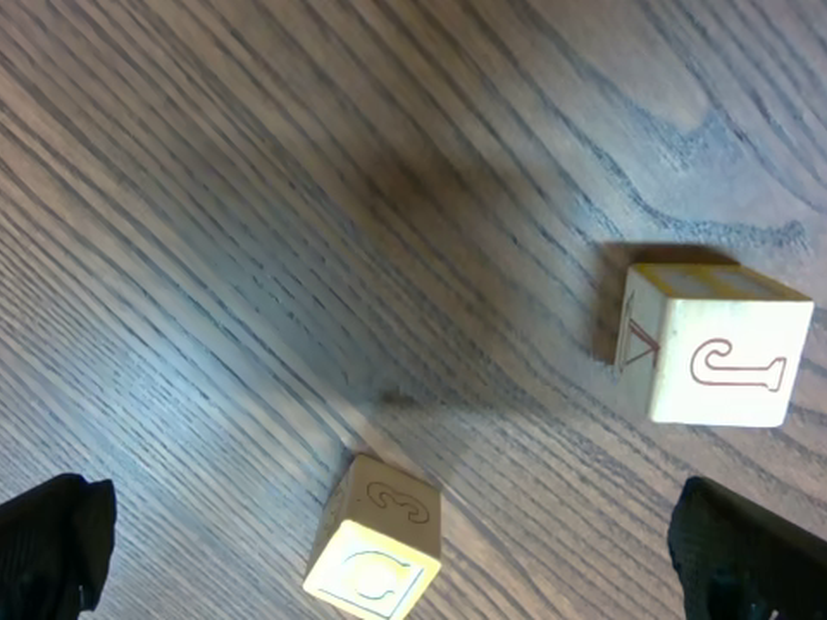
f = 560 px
Q1. How far left or right of the fingertips is the cube near <715, 321>? Tell me briefly.
A1. Maybe 3.0 in to the right.

Q2. If the hand keeps moving straight where it points, how far until the fingertips are level with the cube near <715, 321>? Tell me briefly.
A2. 1.4 in forward.

